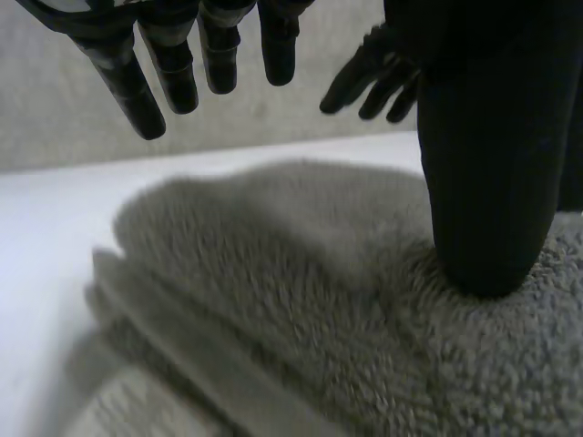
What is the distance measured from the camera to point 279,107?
2.401ft

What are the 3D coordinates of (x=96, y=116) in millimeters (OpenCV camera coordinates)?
(-319, -170, 576)

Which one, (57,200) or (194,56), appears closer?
(57,200)

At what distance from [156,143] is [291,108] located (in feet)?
0.922

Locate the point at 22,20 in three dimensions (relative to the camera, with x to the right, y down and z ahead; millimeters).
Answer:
(-378, -282, 498)

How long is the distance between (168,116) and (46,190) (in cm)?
23.6

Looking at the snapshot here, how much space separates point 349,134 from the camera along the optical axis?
0.842m

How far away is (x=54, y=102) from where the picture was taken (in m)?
0.543

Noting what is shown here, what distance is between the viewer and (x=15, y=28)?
1.631 feet

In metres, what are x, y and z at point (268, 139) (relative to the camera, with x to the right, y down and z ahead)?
(-0.050, -0.169, 0.741)

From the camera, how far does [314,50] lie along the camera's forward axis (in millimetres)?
733

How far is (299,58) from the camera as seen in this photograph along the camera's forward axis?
72.0 cm

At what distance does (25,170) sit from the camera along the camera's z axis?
549mm

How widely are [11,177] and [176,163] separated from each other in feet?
0.771

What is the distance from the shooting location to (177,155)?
65.7 cm

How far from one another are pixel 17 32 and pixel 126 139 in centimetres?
19.5

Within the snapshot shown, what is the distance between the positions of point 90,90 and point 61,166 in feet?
0.425

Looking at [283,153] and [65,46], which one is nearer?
[65,46]

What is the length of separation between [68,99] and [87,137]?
62 millimetres

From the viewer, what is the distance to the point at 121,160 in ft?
2.008
